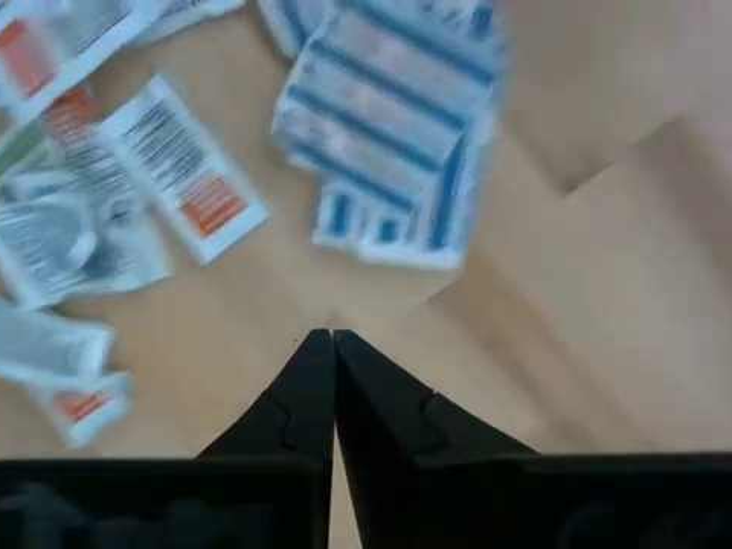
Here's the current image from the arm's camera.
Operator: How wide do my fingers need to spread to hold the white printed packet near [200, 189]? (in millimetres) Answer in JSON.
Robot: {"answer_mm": 32}
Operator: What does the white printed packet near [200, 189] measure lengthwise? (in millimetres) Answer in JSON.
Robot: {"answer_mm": 62}
